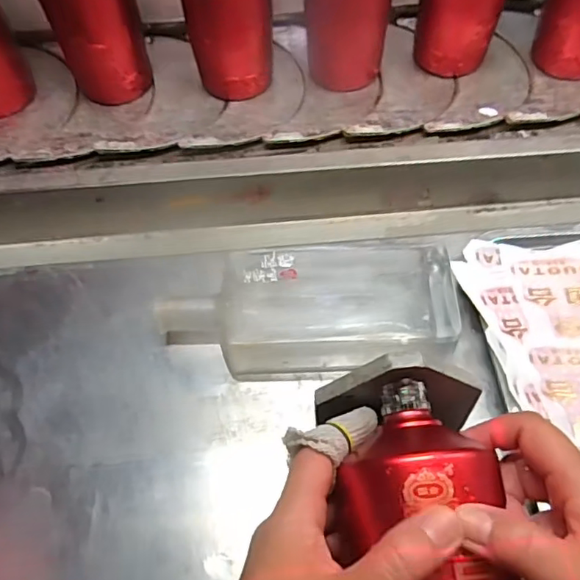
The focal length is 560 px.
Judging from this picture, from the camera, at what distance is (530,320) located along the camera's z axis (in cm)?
43.9

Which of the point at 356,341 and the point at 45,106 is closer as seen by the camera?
the point at 356,341

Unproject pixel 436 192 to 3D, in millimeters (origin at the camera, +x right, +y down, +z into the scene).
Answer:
(141, -94, 534)

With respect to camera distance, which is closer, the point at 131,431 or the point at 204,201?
the point at 131,431

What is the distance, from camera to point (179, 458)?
406 mm

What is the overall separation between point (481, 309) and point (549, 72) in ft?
1.01

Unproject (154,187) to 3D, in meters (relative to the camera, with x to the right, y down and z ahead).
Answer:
(-0.121, -0.092, 0.510)

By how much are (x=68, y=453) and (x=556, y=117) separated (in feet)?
1.71

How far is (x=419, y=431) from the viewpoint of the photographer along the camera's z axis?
288mm

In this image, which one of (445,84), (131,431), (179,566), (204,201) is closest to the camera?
(179,566)

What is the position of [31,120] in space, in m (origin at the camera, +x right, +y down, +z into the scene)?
(-0.261, -0.171, 0.580)

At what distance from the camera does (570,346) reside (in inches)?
16.85

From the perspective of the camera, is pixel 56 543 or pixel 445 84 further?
pixel 445 84

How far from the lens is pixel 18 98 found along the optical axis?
0.59 metres

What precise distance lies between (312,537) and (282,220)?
354mm

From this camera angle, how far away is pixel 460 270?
1.476ft

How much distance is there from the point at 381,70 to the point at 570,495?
1.554 feet

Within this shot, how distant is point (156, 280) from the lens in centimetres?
49.4

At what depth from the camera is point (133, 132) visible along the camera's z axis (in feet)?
1.80

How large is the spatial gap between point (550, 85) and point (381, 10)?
195 millimetres

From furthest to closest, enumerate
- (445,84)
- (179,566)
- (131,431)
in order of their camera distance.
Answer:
(445,84), (131,431), (179,566)

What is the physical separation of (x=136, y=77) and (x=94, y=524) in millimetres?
423

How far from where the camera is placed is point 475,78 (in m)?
0.58
